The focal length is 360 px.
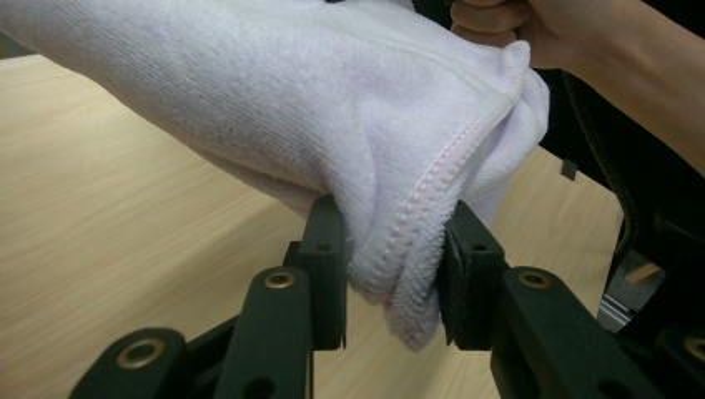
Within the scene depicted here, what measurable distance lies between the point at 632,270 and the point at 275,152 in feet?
5.584

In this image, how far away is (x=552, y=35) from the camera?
8.96 inches

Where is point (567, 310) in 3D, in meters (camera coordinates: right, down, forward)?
(0.037, 0.019, 0.060)

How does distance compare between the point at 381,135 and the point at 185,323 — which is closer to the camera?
the point at 381,135

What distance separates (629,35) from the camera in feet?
0.701

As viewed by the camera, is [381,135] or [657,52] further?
[657,52]

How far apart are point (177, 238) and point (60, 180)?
10.9 centimetres

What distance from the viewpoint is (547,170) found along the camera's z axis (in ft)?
1.632

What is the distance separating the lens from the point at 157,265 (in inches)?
10.43

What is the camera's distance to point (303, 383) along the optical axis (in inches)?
1.87

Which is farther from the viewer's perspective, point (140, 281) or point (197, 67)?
point (140, 281)

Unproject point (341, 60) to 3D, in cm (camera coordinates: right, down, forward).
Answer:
(-0.2, -3.7, 9.6)

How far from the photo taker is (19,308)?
224 mm

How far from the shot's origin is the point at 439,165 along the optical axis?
8.8 cm

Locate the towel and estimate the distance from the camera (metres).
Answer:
(333,125), 0.091 metres

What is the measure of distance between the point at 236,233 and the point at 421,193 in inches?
9.60

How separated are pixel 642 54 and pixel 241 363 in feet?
0.910

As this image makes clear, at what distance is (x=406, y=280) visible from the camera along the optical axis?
0.287ft
